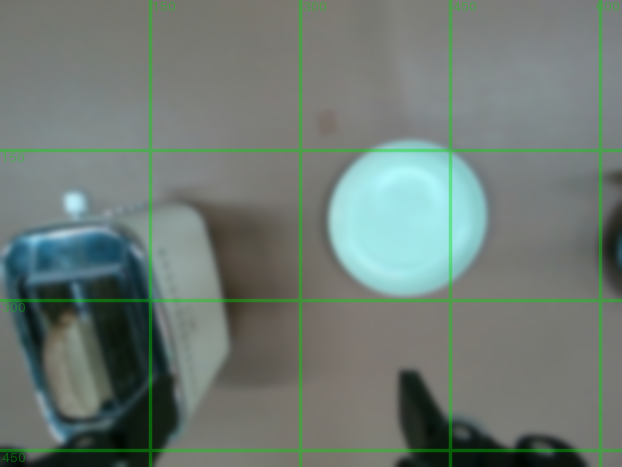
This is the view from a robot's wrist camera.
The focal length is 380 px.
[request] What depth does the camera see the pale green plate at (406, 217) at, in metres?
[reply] 0.498
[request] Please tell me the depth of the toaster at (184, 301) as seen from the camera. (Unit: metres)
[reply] 0.407
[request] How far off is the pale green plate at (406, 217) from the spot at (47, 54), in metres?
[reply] 0.520
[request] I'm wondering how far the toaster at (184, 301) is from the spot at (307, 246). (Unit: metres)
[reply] 0.184
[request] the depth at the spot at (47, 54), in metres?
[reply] 0.492
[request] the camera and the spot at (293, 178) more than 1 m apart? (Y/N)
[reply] N
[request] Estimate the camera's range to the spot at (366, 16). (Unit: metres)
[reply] 0.460
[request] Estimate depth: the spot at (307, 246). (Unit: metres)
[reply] 0.522
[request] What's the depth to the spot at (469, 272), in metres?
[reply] 0.516
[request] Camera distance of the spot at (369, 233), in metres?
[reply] 0.504
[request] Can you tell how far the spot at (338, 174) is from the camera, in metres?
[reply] 0.500
